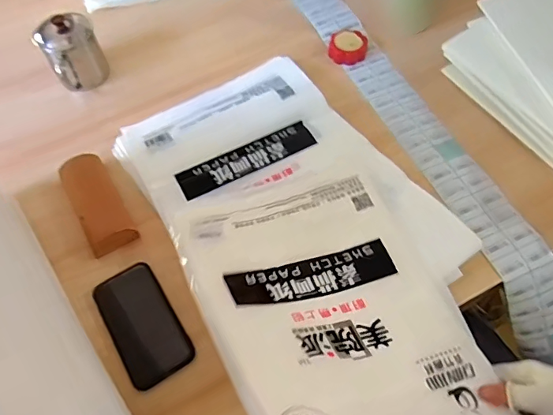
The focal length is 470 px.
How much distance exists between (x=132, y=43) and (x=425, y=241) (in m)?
0.65

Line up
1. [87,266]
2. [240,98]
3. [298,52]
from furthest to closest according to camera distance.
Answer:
1. [298,52]
2. [240,98]
3. [87,266]

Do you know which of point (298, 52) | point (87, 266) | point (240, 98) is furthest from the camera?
point (298, 52)

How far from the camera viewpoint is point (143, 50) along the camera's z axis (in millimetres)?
875

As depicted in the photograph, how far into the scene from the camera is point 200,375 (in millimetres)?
526

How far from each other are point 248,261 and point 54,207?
0.32m

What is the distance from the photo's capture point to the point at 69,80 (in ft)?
2.44

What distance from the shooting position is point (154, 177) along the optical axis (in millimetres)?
654

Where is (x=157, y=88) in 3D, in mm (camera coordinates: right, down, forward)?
(-209, -208, 827)

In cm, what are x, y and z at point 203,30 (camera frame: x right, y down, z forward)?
(-13.9, -33.5, 89.4)

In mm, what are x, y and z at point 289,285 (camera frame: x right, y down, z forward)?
(16, 90, 540)

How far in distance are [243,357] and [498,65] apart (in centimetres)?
53.6

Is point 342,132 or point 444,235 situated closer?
point 444,235

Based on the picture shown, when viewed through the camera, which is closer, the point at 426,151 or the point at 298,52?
the point at 426,151

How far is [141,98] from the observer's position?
81.3cm

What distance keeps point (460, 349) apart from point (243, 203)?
0.31 metres

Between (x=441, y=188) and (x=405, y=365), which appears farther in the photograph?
(x=441, y=188)

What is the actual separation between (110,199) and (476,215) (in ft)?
1.66

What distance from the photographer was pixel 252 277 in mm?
536

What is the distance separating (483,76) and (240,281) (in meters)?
0.47

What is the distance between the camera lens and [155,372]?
535 mm

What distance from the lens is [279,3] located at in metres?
0.89

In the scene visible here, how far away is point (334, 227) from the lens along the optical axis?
0.60m
